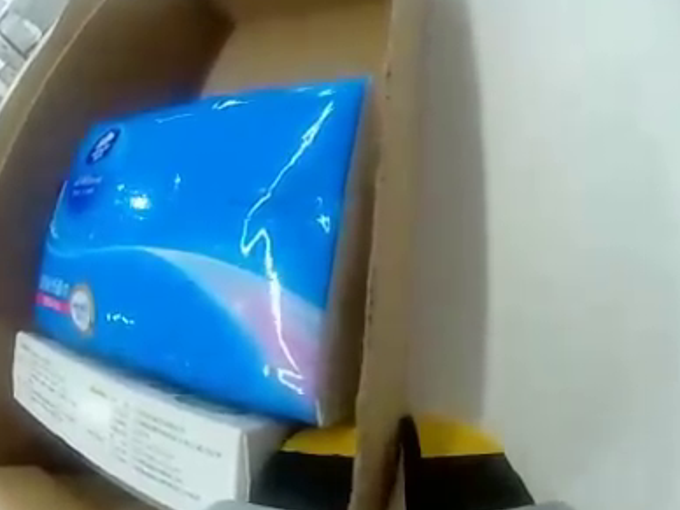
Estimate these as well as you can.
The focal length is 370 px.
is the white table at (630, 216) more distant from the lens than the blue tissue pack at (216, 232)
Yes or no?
yes
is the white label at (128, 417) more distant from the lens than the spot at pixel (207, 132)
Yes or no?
no
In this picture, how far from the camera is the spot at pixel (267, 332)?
about 8.7 cm
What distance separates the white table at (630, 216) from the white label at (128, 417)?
about 19.3 cm
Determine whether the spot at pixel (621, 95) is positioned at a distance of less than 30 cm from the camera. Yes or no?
yes
